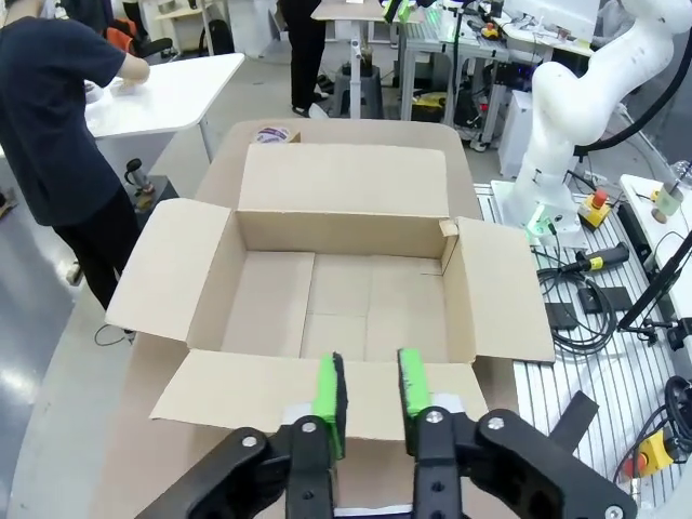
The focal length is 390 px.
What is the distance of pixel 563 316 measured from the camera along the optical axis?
0.746 metres

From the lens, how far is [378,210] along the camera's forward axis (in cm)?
61.2

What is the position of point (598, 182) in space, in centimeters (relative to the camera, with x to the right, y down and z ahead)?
(174.3, -56.8, 225.2)

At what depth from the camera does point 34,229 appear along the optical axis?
6.711 ft

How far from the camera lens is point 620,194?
7.205 feet

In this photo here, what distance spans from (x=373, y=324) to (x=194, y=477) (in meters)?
0.516

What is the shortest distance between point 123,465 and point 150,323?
8.55 inches

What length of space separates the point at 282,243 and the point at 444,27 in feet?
7.560

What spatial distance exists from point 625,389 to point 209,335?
0.803 metres

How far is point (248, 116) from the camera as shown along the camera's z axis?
2.841 metres

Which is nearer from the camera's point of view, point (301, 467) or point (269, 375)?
point (301, 467)

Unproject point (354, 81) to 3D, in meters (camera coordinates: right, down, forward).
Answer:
(0.057, -1.080, 2.137)

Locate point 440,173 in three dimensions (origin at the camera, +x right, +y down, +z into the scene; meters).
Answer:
(0.160, -0.152, 0.625)

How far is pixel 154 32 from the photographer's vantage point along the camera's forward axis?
3.472 metres

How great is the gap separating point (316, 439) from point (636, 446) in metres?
0.739

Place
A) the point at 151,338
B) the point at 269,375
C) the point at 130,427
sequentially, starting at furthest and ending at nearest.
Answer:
the point at 151,338 → the point at 130,427 → the point at 269,375

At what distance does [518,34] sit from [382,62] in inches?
75.27

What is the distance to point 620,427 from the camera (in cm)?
58.9

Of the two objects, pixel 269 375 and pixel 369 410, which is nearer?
pixel 369 410

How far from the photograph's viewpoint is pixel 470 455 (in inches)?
3.67

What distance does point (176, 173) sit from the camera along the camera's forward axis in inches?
91.79

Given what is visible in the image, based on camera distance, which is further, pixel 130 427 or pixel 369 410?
pixel 130 427

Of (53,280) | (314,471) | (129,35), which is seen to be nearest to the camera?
(314,471)
